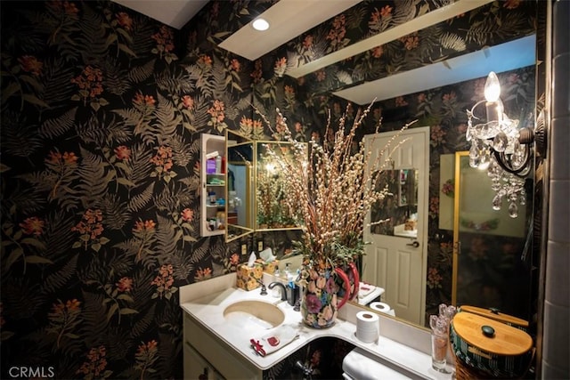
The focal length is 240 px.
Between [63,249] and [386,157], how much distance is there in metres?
1.61

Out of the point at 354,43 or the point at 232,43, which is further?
the point at 232,43

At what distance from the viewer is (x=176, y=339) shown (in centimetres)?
144

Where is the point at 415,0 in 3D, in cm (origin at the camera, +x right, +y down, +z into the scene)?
(55, -80, 99)

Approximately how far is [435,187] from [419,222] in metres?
0.17

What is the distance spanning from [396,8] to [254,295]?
5.65 ft

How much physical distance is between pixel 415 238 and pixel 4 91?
1.91m

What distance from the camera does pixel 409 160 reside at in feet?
3.71

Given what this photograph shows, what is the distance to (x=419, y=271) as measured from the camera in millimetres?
1105

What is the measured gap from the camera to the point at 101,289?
1206 millimetres

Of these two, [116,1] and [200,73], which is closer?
[116,1]

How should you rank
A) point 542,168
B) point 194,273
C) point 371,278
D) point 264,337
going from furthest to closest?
point 194,273
point 371,278
point 264,337
point 542,168

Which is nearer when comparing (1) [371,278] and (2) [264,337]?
(2) [264,337]

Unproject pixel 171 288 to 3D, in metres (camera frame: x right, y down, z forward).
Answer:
(-0.68, 0.60, 1.43)

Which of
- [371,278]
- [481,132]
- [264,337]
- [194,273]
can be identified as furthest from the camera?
[194,273]

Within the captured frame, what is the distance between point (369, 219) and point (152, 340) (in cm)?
140

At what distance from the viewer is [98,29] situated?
1.19 metres

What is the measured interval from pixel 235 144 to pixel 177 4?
2.64ft

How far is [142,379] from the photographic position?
4.32 ft

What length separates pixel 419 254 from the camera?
1.11 m

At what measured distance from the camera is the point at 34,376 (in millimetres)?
1044

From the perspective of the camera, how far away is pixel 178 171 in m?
1.45

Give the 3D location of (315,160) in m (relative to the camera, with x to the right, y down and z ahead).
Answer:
(0.21, -0.20, 1.61)
